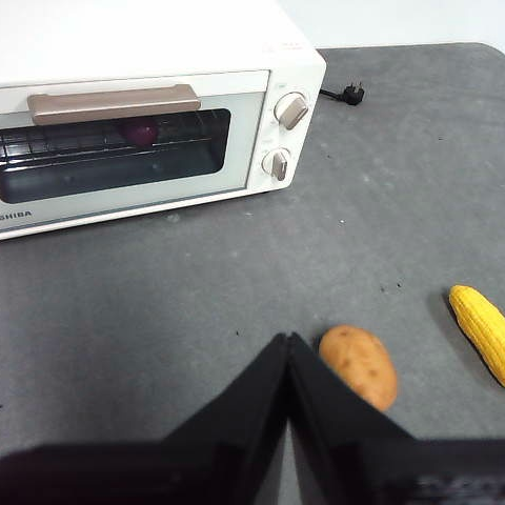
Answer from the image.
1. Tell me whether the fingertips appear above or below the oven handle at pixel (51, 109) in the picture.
below
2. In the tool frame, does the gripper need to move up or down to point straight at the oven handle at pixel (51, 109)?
up
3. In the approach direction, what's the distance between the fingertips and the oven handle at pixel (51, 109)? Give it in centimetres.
27.8 cm
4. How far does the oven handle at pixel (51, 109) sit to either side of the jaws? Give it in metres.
left by 0.182 m
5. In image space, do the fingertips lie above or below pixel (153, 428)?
above
